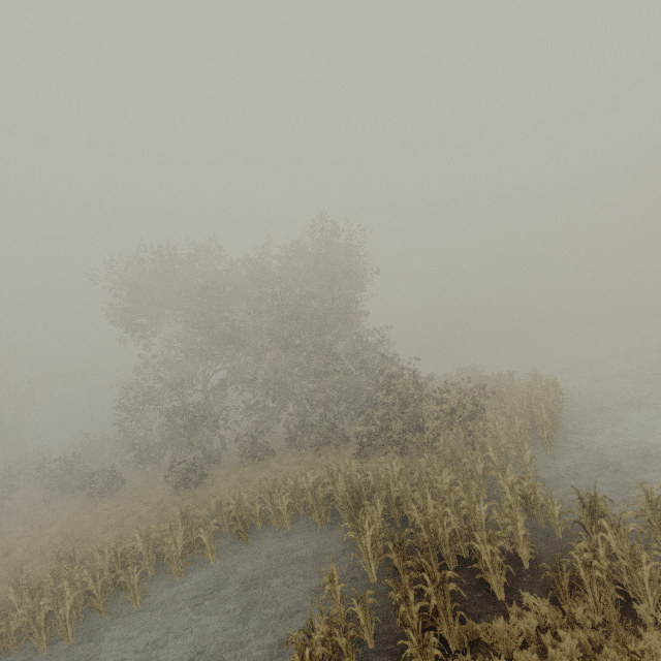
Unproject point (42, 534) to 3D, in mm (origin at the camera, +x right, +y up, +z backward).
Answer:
(-16264, -11534, -18688)

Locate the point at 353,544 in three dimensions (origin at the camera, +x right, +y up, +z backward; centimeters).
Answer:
(81, -746, -1151)

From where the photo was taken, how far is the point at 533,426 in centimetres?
1823

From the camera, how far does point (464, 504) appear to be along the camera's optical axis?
9656mm

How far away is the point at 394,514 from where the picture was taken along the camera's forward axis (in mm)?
11836

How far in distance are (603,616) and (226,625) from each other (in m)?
9.15

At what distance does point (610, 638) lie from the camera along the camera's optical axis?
20.8 ft

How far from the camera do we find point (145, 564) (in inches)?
531

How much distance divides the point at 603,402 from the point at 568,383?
5.95m

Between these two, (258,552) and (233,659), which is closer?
(233,659)

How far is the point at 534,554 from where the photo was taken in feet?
29.9

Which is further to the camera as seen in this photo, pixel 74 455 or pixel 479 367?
pixel 479 367

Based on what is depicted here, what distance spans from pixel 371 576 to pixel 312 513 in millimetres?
4087

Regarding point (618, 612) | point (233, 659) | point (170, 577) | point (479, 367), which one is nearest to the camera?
point (618, 612)

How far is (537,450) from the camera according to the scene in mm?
15234

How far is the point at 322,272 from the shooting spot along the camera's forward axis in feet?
82.0

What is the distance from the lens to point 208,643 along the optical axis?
8.80 m

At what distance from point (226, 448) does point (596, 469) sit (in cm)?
2417

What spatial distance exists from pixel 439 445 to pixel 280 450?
1133cm

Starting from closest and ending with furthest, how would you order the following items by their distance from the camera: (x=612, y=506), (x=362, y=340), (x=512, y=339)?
1. (x=612, y=506)
2. (x=362, y=340)
3. (x=512, y=339)

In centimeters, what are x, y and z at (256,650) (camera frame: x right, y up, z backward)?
(-184, -798, -825)

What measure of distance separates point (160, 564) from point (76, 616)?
10.7 ft
